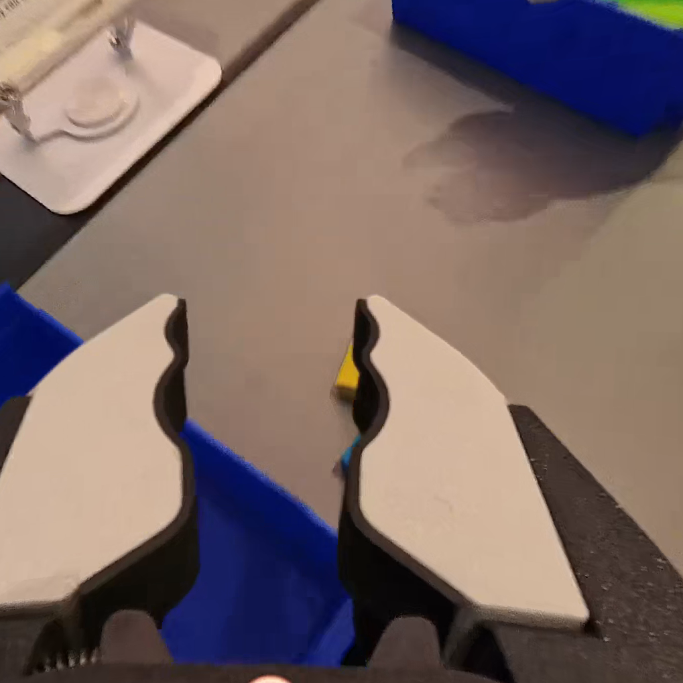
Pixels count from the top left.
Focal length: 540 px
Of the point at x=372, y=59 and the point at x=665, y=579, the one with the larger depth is the point at x=372, y=59.
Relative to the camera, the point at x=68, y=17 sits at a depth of three hundred fifty-eight millimetres.
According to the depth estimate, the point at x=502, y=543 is seventy-three millimetres from the camera.
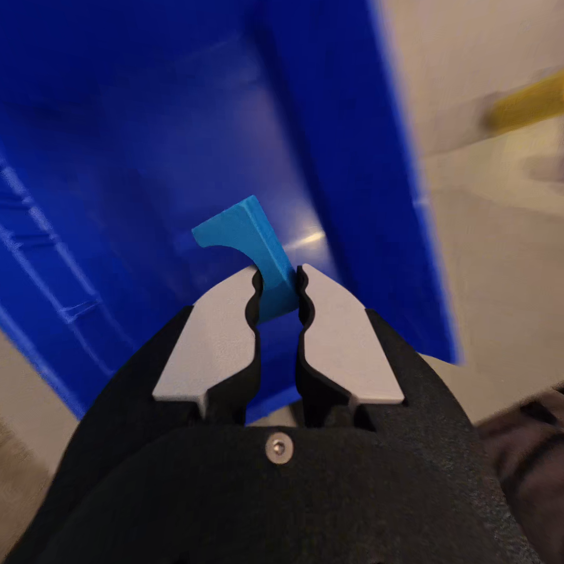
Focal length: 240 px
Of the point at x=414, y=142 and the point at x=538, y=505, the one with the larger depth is the point at x=538, y=505.
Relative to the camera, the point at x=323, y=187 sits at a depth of two hundred eight millimetres.
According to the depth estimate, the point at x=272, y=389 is two hundred eleven millimetres from the camera.
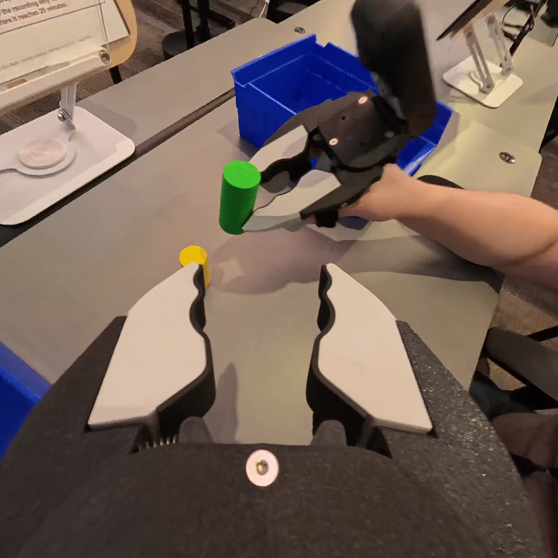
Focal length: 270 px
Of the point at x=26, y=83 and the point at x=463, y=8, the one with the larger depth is the point at x=463, y=8.
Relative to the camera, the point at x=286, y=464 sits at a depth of fifty millimetres.
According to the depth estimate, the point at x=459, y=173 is five hundred thirty-seven millimetres from the camera.
